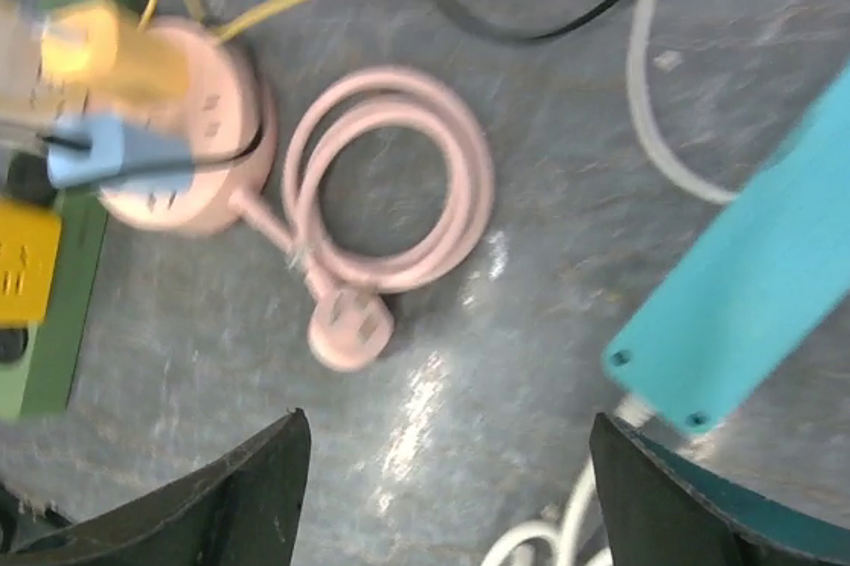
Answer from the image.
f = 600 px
Is the gripper on the left-hand side of the yellow cube adapter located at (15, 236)? nope
Judging by the photo, is the blue plug left of the gripper fingertips or right of them? left
vertically in the picture, does the blue plug go down or up to reach the yellow cube adapter? down
